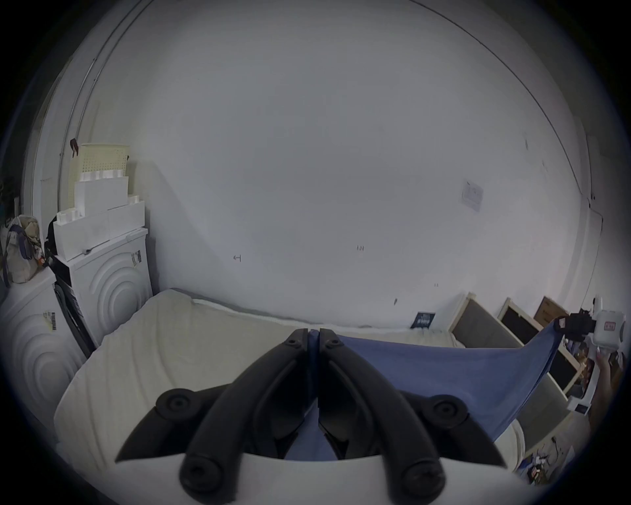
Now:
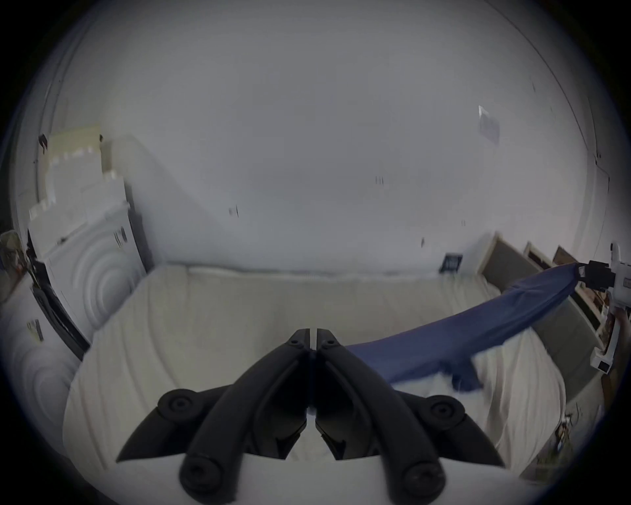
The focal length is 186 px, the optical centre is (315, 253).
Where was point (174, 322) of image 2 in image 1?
[179, 342]
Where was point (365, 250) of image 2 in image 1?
[343, 305]
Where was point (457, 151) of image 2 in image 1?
[436, 224]
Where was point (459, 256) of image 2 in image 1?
[432, 314]
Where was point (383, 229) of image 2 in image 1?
[360, 289]
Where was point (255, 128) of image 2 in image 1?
[264, 194]
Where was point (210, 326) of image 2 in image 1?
[208, 350]
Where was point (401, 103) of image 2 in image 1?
[389, 183]
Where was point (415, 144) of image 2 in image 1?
[396, 220]
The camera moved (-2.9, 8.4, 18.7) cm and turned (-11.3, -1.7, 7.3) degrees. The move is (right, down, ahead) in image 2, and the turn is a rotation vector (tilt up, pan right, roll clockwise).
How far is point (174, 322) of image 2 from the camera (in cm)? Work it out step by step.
Match in image 1: (179, 342)
Lens distortion: too large to triangulate
Estimated depth ≈ 48.7 cm
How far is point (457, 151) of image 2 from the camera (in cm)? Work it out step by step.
Match in image 1: (436, 224)
Lens distortion: too large to triangulate
Estimated depth ≈ 67.2 cm
